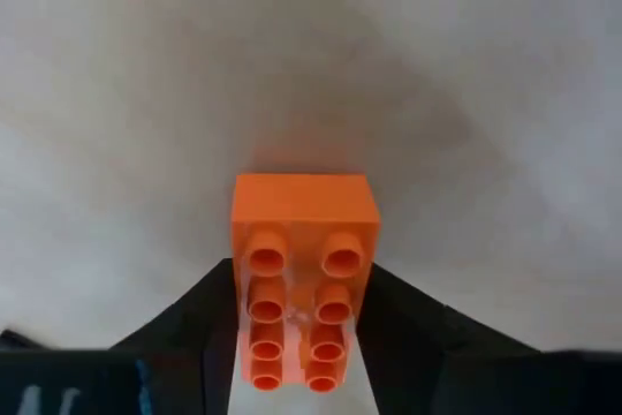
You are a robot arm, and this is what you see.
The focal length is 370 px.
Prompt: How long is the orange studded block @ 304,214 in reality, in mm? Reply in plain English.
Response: 60 mm or so.

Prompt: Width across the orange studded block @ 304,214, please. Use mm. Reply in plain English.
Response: Around 30 mm, I'd say.

